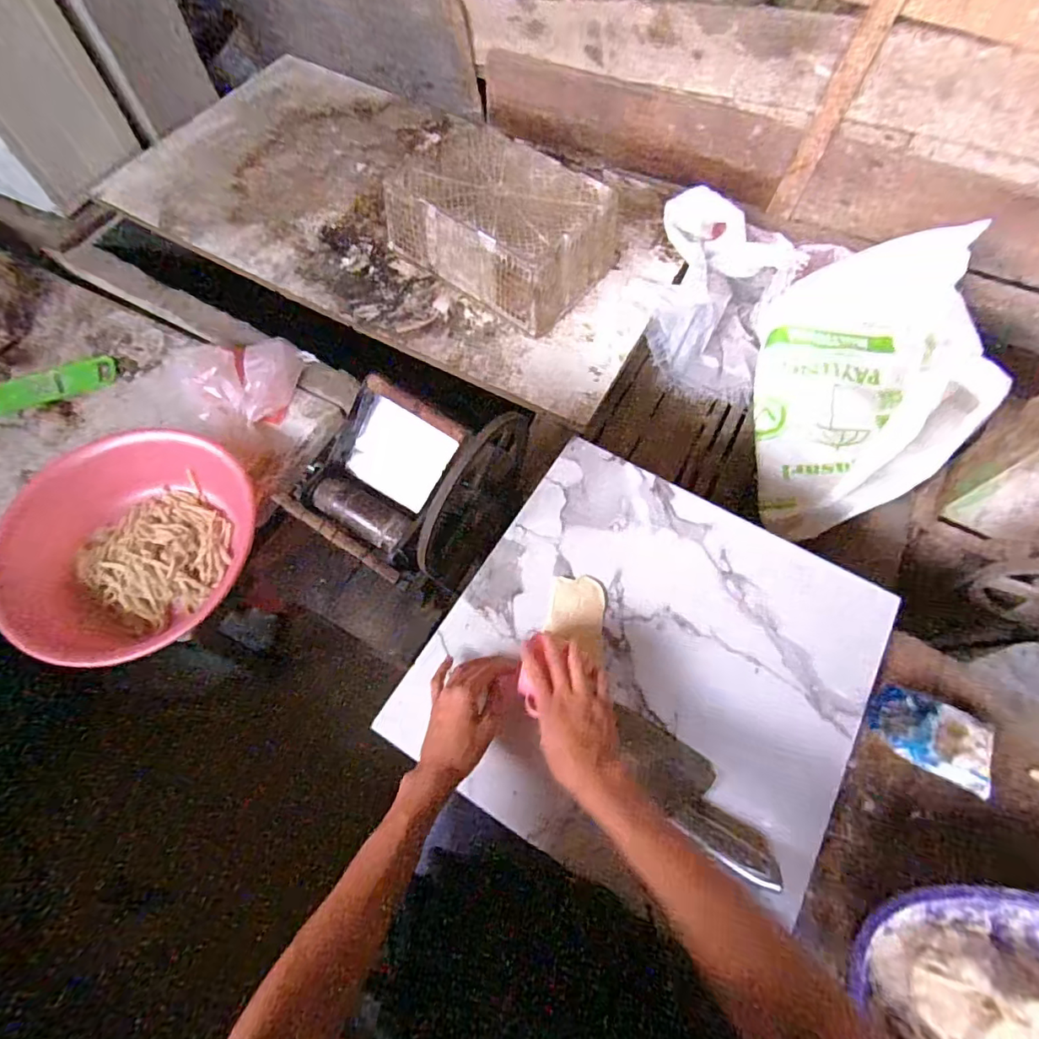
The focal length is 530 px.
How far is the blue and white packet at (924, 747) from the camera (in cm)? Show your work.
Edge pixels: (869, 704), (991, 765)
Actual span ≈ 16.1 cm
Apparent span = √((991 − 869)² + (765 − 704)²) = 136 px
Distance = focal length × actual span / apparent span = 530 × 16.1 / 136 = 62.7 cm
